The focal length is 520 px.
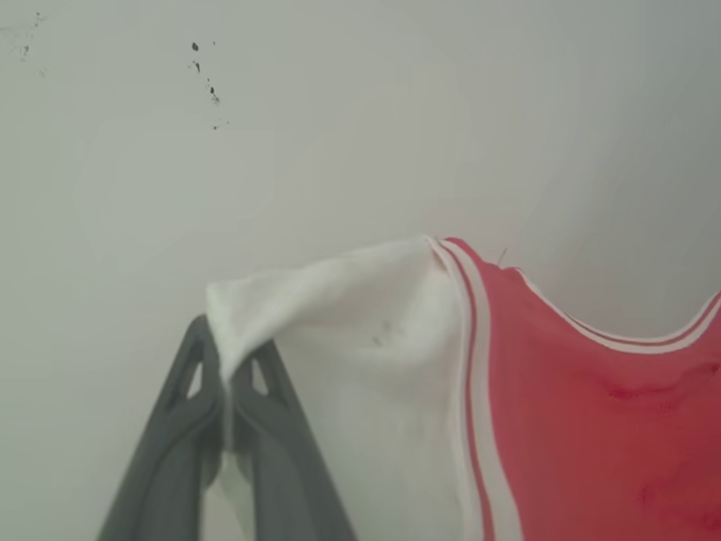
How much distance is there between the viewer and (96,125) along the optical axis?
0.34 metres

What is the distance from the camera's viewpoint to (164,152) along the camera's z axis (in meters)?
0.36

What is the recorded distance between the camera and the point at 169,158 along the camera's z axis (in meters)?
0.36

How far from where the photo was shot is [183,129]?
36.2 centimetres
